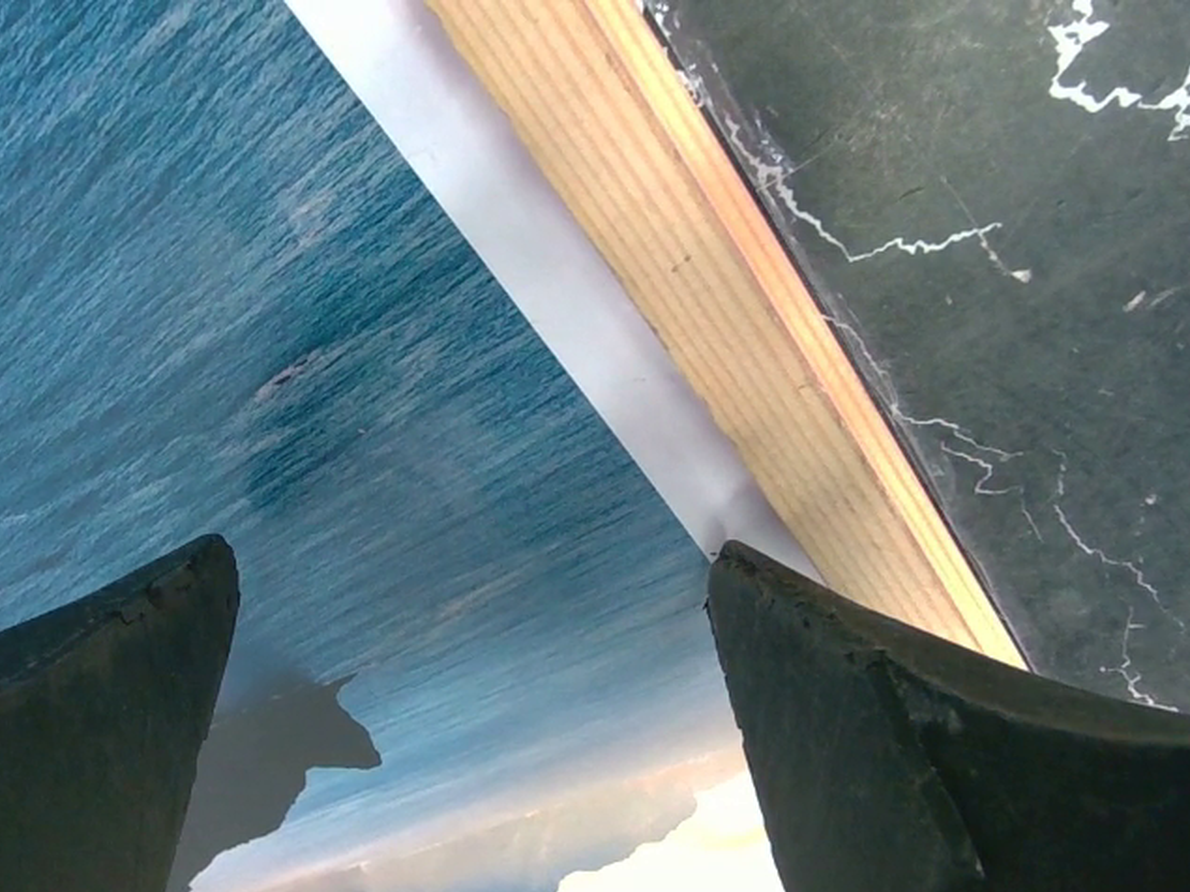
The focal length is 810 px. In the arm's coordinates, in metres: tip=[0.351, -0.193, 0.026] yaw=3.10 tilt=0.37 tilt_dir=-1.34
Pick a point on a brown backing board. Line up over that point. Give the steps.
Brown backing board: pixel (566, 60)
Where the gripper would land: (474, 536)
Gap right in the image ≈ 0.014 m
Gap up in the image ≈ 0.083 m
Image right, in the arm's axes = (cos(yaw), sin(yaw)) = (cos(3.10), sin(3.10)) = (-0.999, 0.042)
Image up, in the arm's axes = (-sin(yaw), cos(yaw)) = (-0.042, -0.999)
Move = gap right × image right + gap up × image up = 0.014 × (-0.999, 0.042) + 0.083 × (-0.042, -0.999) = (-0.017, -0.082) m
Target = tip + move = (0.351, -0.193) + (-0.017, -0.082) = (0.334, -0.275) m
Distance to move = √((-0.017)² + (-0.082)²) = 0.084 m
Lined up to begin with (within 0.02 m)? 0.084 ≥ 0.02, so no
